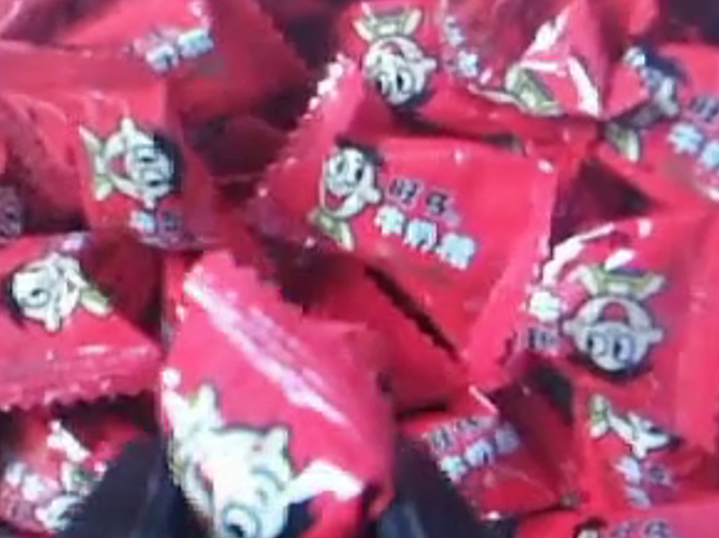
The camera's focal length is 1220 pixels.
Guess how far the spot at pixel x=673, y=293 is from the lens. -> approx. 0.160 m
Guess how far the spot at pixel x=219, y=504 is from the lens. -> approx. 0.098 m
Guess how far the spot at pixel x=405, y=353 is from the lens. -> approx. 0.182 m
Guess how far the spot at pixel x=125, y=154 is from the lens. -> approx. 0.161 m
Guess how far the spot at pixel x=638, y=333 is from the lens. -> approx. 0.163 m
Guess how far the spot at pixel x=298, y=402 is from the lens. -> approx. 0.098 m
